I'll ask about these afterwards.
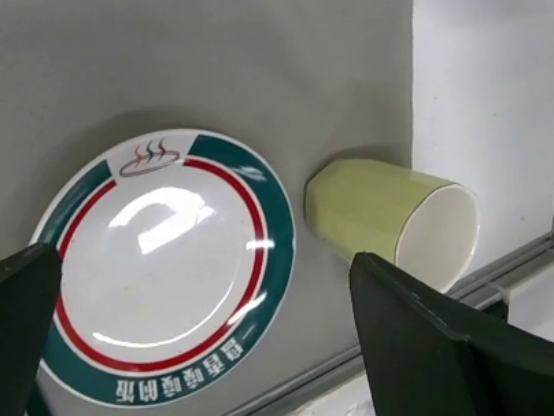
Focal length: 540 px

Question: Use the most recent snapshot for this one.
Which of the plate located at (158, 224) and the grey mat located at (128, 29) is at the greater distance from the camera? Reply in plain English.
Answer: The plate, I'd say.

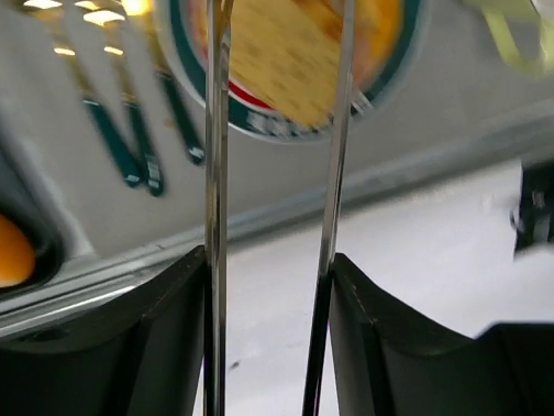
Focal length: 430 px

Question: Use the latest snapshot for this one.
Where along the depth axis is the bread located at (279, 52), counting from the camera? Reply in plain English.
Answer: The bread located at (279, 52) sits about 29.0 cm away.

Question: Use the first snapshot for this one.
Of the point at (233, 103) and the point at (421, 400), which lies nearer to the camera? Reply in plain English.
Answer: The point at (421, 400), I think.

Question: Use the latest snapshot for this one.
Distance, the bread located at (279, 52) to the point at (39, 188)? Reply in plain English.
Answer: 22.5 cm or so.

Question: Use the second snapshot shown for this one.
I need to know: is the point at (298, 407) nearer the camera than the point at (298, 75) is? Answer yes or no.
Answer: no

